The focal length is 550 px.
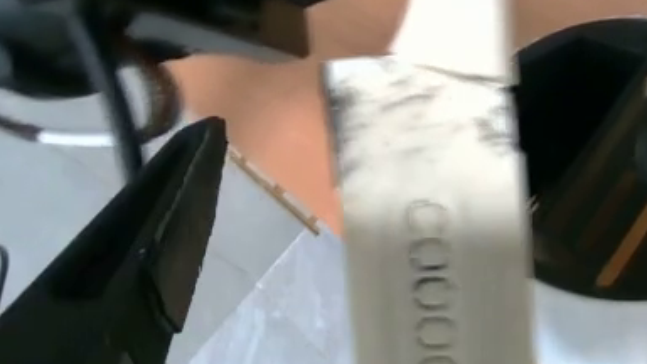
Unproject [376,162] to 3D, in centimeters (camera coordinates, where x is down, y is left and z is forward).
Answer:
(-0.4, -1.2, 12.2)

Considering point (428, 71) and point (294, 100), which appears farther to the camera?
point (294, 100)

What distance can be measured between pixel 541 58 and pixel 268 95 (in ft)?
1.511

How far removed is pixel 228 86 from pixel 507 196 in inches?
26.18

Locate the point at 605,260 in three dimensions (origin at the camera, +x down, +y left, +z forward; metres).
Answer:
(0.032, -0.115, 0.215)

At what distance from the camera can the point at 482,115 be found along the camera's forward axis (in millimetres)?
115

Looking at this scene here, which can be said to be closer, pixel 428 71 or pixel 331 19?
pixel 428 71

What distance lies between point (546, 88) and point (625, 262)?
99 millimetres

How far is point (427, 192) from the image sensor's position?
0.391 ft

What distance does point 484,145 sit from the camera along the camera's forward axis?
0.378 ft

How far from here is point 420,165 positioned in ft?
0.392

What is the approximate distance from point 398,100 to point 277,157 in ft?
1.681

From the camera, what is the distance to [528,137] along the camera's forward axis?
26.2cm

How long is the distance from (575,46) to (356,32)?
42.9 centimetres

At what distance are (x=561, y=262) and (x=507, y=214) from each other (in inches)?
5.07

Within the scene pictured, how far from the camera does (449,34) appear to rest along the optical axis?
115 millimetres

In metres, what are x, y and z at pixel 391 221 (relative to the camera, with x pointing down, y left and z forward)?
(0.009, -0.015, 0.122)

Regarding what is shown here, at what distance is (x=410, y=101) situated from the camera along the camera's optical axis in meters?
0.119

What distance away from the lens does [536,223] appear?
0.776 ft

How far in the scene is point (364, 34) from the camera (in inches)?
26.39
